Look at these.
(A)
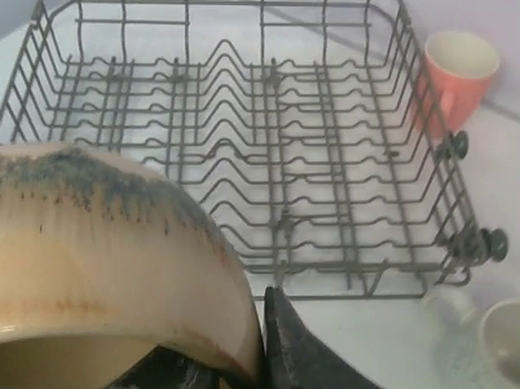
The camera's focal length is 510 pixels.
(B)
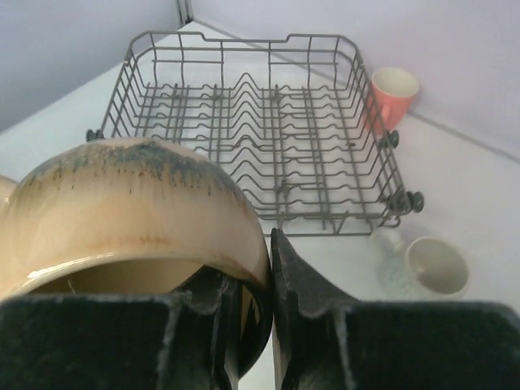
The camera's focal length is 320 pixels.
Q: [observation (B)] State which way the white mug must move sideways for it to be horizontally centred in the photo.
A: left
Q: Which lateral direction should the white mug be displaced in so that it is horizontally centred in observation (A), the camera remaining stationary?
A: left
